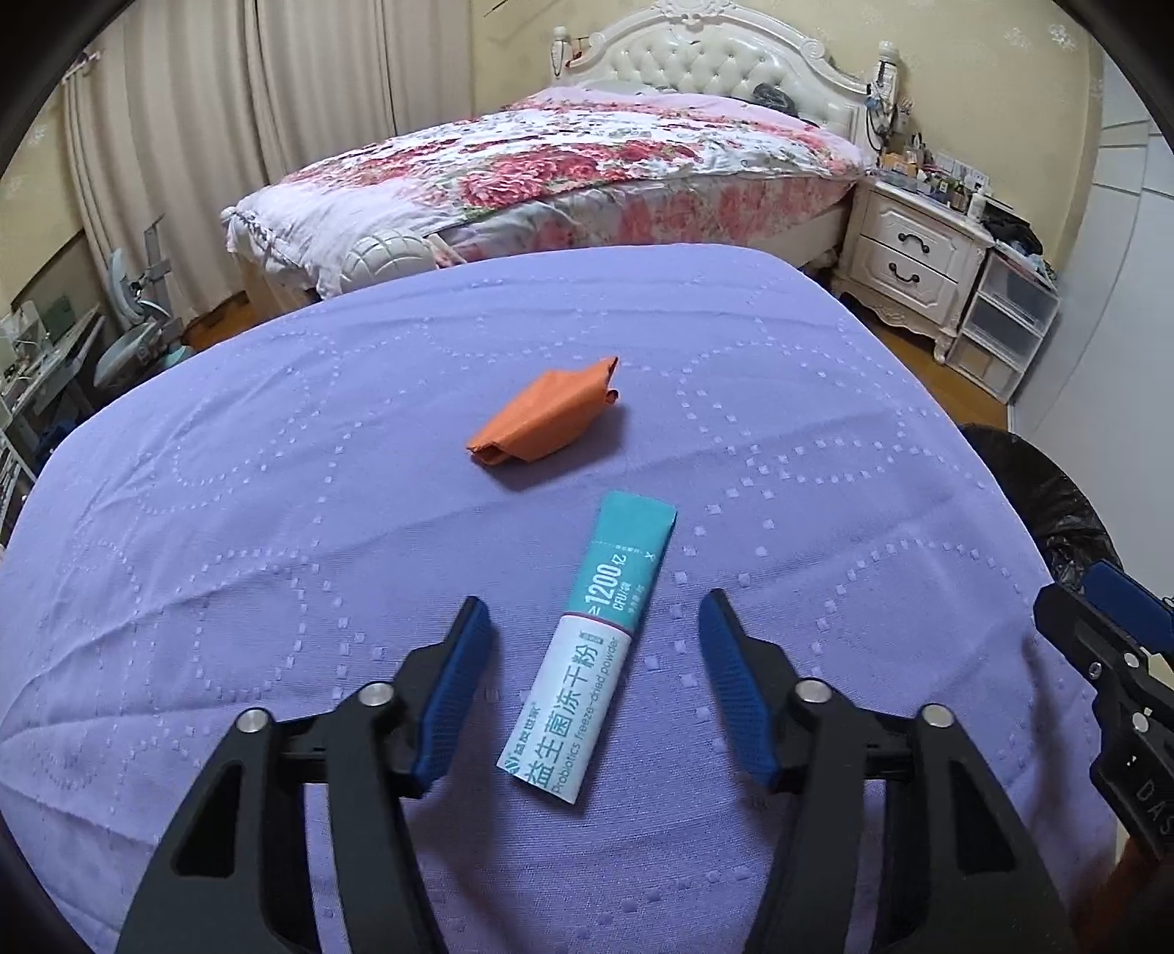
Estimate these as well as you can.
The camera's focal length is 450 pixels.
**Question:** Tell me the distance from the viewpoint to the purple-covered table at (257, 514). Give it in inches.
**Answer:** 5.7 inches

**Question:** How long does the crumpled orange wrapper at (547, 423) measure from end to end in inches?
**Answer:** 2.4 inches

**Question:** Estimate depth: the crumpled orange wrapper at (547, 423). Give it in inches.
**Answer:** 5.8 inches

